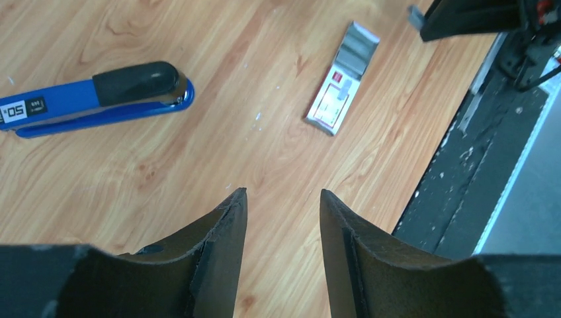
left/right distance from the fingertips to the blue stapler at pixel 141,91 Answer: left: 11.1 cm
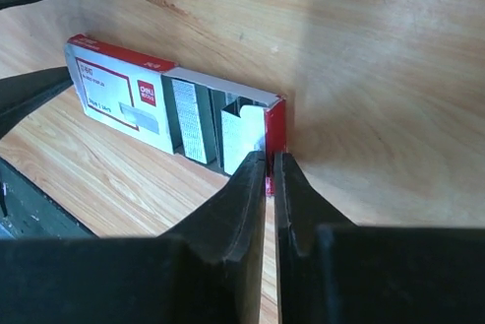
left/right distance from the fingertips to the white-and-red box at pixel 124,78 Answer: left: 6.0 cm
